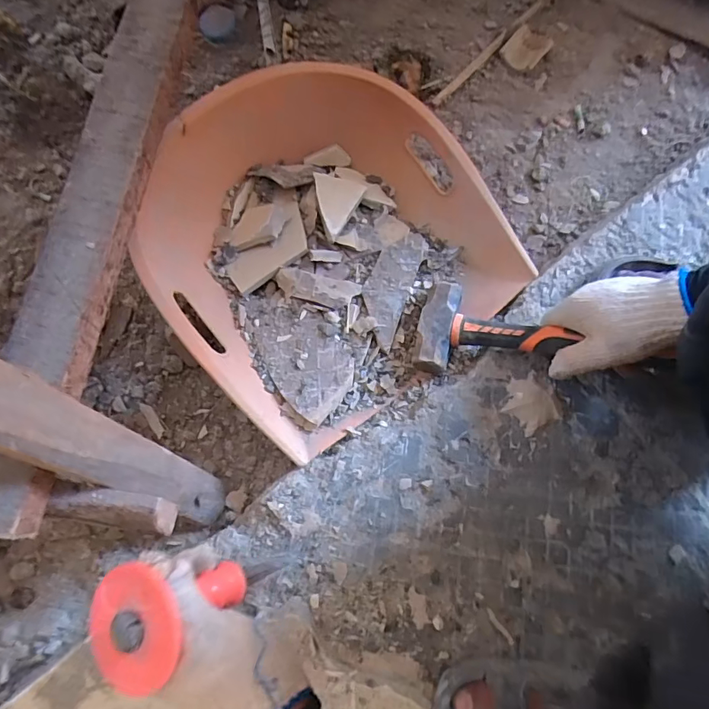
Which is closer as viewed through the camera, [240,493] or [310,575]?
[310,575]

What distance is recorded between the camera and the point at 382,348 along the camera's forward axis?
55.7cm

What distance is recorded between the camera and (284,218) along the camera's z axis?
0.614 m

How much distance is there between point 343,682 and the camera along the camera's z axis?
44.1 centimetres

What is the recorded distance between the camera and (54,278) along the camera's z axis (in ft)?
1.348

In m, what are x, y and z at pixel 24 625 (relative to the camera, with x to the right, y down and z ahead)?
(-0.378, 0.309, 0.527)

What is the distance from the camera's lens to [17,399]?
32.4cm

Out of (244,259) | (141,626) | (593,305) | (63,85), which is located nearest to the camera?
(141,626)

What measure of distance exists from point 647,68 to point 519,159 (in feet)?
0.933

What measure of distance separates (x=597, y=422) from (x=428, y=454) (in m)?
0.190

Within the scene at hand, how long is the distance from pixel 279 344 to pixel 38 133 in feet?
1.771

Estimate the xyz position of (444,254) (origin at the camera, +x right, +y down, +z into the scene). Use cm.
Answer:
(11.5, -12.9, 59.0)

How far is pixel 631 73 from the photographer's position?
2.441 feet

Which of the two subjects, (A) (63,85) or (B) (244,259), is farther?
(A) (63,85)

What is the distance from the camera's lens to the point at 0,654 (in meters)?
0.523

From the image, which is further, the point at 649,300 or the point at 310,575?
the point at 310,575

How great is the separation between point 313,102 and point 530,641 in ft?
2.234

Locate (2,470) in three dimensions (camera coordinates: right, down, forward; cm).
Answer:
(-28.1, 9.3, 36.8)

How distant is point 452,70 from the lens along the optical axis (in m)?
0.770

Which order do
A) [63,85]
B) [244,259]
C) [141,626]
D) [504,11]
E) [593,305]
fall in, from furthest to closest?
[504,11]
[63,85]
[244,259]
[593,305]
[141,626]

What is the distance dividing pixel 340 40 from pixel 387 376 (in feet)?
1.997

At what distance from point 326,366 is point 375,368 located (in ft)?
0.192

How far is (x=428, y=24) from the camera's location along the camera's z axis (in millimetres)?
802
